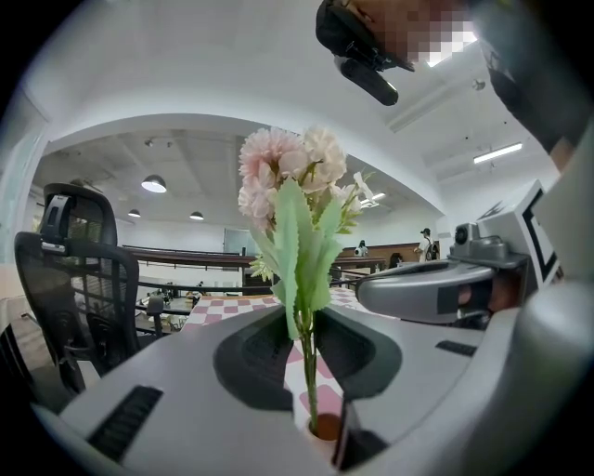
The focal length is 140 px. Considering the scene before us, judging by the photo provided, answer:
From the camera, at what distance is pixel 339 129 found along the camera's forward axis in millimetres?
1418

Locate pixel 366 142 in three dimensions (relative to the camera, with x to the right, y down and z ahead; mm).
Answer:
(908, -1293, 1600)

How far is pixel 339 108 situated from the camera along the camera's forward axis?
4.935ft

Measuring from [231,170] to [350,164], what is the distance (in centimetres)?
321.5

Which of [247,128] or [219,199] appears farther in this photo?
[219,199]

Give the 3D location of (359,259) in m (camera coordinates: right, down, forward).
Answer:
(0.651, 0.239, 1.445)

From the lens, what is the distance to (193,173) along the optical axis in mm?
3170

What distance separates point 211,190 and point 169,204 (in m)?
1.702

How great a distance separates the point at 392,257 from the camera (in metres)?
4.438

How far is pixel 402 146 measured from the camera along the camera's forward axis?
215.4 centimetres

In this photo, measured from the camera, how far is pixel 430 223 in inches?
140.52

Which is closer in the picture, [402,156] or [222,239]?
[402,156]

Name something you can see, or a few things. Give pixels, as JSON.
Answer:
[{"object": "vase", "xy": [324, 427]}]

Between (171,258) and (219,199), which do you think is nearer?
(171,258)

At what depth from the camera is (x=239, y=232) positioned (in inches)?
212.26

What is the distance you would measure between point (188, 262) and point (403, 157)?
3406 millimetres

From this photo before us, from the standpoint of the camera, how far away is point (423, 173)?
2.501 meters

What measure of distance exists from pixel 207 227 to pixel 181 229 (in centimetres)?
95.8
